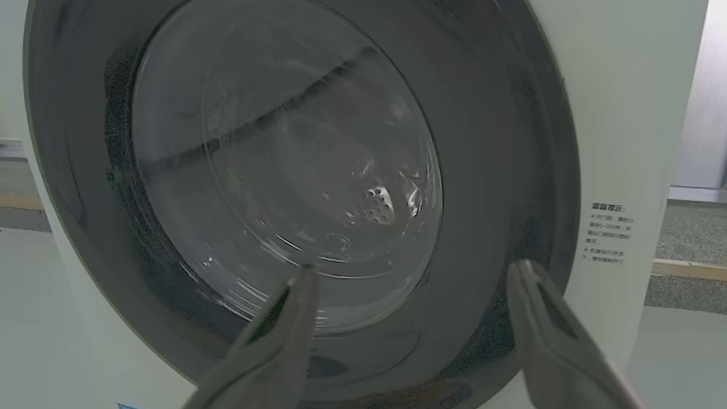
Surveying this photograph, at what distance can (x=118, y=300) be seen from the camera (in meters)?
0.51

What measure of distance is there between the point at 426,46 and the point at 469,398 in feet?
0.87

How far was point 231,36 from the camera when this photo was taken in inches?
16.12

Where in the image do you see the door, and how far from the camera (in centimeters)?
[83, 151], 46.3 centimeters

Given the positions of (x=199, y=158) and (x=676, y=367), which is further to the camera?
(x=676, y=367)

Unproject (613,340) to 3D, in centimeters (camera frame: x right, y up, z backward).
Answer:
(19.6, -10.7, -36.1)

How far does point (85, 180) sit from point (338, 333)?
275 mm

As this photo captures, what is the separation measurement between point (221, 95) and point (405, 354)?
0.28 meters

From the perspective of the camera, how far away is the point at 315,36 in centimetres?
37.4

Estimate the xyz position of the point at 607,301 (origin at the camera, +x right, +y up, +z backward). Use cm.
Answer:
(18.6, -7.4, -35.2)

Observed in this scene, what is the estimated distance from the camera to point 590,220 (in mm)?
335

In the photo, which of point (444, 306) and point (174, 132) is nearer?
point (444, 306)

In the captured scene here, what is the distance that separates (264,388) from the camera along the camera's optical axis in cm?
7.8

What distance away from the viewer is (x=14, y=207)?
1551 millimetres

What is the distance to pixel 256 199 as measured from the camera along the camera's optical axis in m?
0.49

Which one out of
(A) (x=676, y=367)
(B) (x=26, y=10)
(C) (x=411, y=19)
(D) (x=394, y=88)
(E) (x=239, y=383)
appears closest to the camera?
(E) (x=239, y=383)

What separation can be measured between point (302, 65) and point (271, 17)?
0.04 metres

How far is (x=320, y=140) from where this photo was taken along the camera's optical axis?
16.85 inches
